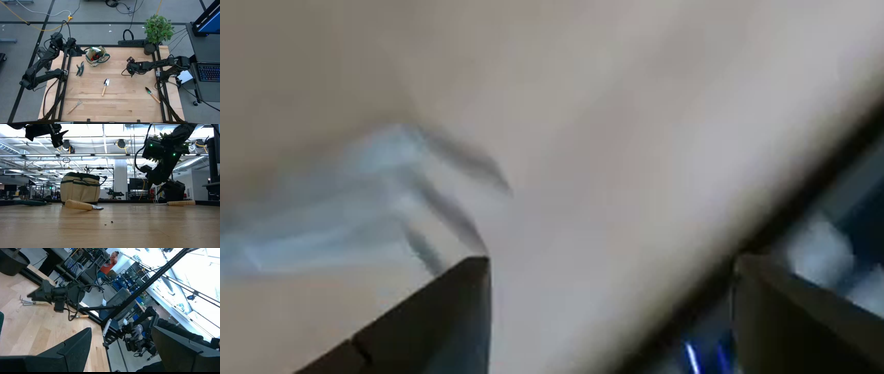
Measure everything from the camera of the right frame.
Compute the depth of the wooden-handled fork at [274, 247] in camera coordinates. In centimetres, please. It's about 14.3 centimeters away.
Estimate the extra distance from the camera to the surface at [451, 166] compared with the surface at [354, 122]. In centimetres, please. by 2.7 centimeters
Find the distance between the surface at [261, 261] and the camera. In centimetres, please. I'd estimate 14.3 centimeters.
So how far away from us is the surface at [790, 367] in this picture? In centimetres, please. 8.5 centimeters.
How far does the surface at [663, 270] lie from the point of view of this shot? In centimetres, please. 29.1 centimeters or so.
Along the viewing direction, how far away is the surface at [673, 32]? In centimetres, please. Roughly 18.3 centimeters.
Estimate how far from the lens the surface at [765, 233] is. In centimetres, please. Looks like 30.0 centimeters.
